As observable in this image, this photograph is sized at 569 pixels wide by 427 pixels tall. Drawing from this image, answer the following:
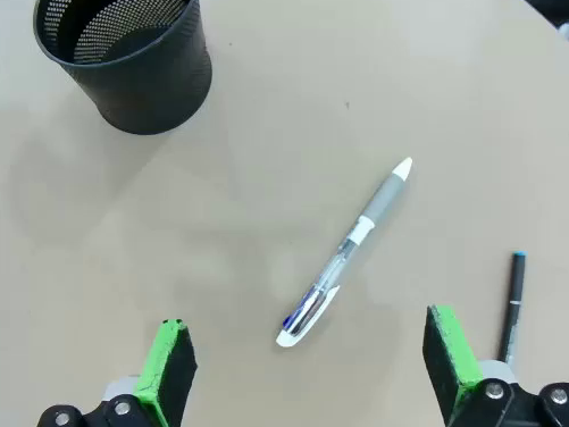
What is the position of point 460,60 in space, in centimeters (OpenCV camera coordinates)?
(13.1, -11.7, 27.8)

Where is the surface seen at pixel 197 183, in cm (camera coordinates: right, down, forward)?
(-5.3, -1.8, 24.8)

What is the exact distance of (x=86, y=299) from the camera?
233 mm

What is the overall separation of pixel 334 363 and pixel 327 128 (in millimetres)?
148

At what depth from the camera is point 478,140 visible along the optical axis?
271 millimetres

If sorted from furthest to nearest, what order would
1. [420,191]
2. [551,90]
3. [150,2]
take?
[551,90] > [420,191] > [150,2]

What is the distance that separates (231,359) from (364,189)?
134 millimetres

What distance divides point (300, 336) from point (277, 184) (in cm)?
9.3

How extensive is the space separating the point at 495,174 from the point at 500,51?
4.18 inches

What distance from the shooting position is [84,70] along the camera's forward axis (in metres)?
0.160

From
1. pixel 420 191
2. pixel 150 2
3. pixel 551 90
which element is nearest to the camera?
pixel 150 2

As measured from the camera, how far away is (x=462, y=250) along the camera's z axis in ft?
0.852

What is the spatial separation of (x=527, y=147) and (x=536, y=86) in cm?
5.8

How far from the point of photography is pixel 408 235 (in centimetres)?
25.7

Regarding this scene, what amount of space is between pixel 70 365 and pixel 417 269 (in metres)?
0.231

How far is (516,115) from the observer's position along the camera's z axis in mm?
278

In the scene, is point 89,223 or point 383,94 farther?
point 383,94

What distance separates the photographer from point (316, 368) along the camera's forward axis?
241 millimetres

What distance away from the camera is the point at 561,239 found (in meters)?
0.270

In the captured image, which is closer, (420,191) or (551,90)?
(420,191)

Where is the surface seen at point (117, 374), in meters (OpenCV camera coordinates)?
(-0.104, 0.098, 0.229)

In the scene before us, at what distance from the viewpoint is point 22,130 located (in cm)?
24.1
